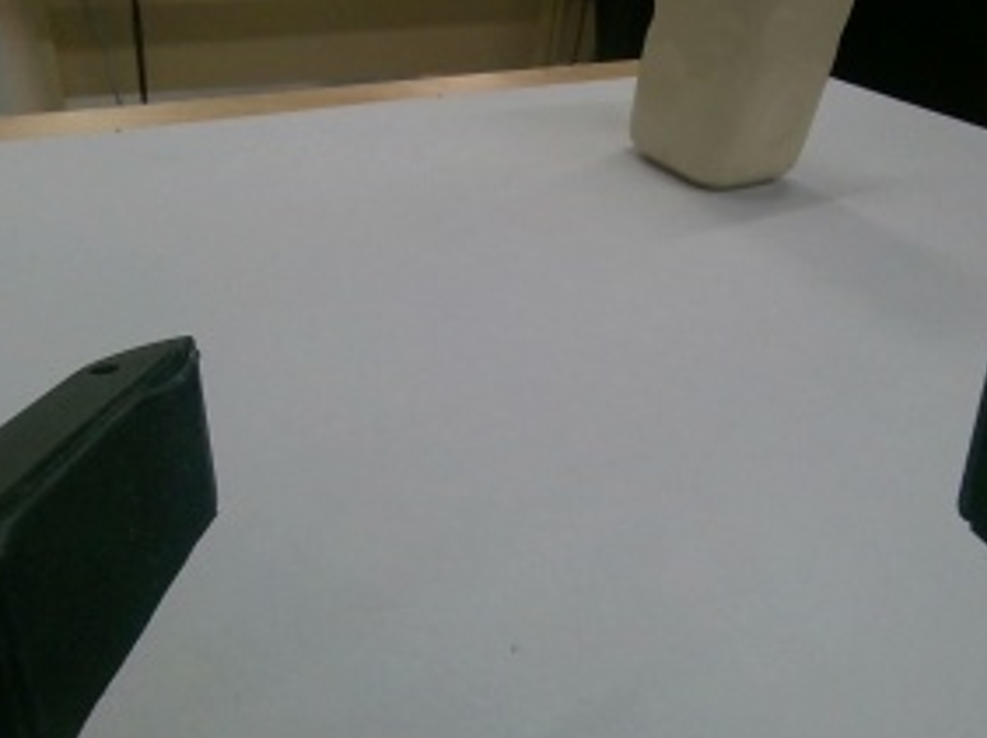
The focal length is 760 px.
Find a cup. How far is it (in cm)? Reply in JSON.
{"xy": [750, 8], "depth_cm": 36.2}
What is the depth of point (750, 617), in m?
0.19
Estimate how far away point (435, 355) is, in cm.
26.3
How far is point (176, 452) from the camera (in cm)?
8.2
